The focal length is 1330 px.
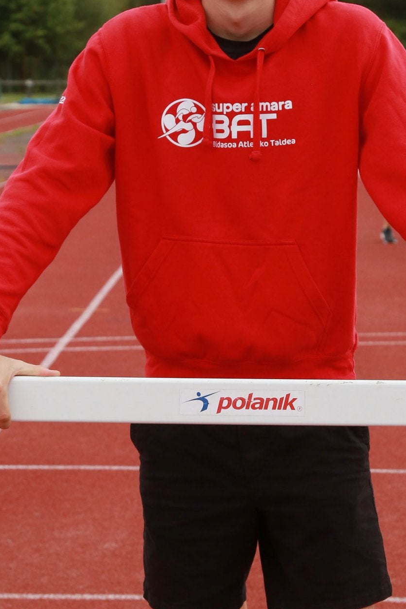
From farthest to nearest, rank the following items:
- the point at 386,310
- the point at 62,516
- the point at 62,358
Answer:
1. the point at 386,310
2. the point at 62,358
3. the point at 62,516

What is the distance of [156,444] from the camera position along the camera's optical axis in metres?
2.64

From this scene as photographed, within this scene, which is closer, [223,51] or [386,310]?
[223,51]

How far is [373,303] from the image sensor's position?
11515mm

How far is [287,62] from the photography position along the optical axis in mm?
2511

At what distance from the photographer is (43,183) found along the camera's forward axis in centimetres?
255

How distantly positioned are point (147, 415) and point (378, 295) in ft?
31.8

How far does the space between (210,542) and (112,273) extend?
10.9 meters

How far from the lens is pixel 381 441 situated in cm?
710

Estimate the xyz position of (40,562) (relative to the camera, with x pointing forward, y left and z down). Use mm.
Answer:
(5334, 657, 1042)

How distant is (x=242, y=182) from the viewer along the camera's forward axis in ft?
8.18

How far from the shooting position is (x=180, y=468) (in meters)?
2.62

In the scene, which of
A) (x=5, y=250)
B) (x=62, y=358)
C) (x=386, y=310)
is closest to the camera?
(x=5, y=250)

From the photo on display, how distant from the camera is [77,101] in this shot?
8.48 ft

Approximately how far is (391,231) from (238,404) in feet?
44.9

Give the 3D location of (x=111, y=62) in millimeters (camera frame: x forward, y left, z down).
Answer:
(2572, 173, -458)

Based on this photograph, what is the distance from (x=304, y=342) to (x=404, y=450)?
4544 millimetres

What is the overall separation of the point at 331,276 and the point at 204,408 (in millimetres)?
403

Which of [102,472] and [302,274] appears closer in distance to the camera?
[302,274]

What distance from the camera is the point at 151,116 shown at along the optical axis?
2552mm

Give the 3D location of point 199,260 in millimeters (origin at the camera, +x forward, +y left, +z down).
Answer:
(2498, 6, -82)

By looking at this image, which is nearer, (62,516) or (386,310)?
(62,516)

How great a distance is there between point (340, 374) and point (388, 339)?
7481 millimetres
